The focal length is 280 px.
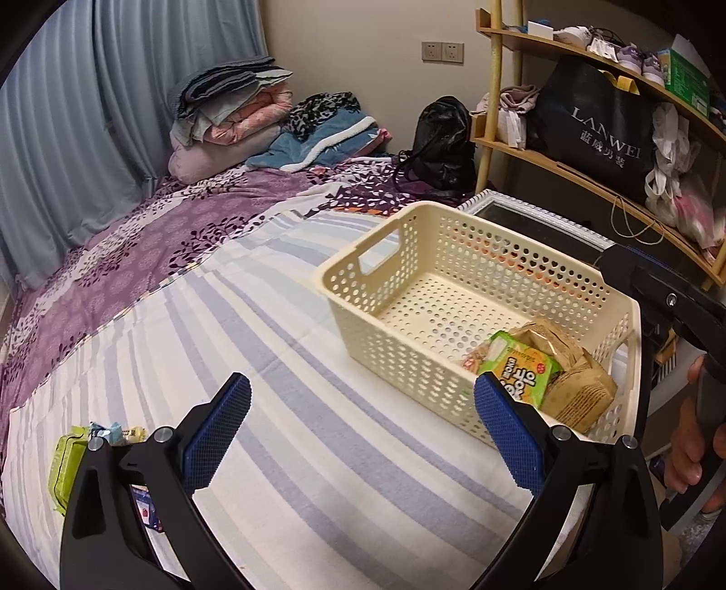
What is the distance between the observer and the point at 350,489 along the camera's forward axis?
196mm

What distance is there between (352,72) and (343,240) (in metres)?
1.052

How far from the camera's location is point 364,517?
6.95 inches

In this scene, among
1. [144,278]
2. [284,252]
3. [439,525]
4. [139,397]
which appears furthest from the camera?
[144,278]

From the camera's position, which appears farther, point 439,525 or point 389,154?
point 389,154

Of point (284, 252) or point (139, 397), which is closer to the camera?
point (139, 397)

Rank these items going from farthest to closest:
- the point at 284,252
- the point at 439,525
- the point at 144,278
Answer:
the point at 144,278
the point at 284,252
the point at 439,525

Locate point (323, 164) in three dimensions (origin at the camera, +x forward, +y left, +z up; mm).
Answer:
(1003, 142, 524)

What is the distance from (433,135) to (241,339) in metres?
0.798

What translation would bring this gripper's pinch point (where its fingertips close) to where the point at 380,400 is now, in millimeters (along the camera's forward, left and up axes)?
(127, -20, -64)

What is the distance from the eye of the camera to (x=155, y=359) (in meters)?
0.318

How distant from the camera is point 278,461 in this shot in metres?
0.218

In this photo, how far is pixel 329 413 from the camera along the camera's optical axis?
0.827 feet

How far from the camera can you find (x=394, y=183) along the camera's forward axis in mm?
824

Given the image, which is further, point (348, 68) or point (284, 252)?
point (348, 68)

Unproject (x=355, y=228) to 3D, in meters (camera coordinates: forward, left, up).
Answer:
(0.502, 0.007, 0.127)

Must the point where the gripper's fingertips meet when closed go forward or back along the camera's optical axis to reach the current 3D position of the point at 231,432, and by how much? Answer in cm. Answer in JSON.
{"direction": "back", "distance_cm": 4.3}

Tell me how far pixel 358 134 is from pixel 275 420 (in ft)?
3.782

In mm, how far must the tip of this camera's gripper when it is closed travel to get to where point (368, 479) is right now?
140

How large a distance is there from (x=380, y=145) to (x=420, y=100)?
0.298 metres

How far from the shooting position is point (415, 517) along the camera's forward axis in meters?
0.172

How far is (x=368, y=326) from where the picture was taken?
0.212 m

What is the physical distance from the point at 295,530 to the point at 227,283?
0.384 m

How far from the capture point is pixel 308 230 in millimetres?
539

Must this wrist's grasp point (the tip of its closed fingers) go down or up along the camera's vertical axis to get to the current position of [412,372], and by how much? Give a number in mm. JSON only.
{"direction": "down", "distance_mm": 27}

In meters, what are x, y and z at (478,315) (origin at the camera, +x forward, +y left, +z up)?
(0.321, -0.145, -0.022)

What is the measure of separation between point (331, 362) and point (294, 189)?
2.439 feet
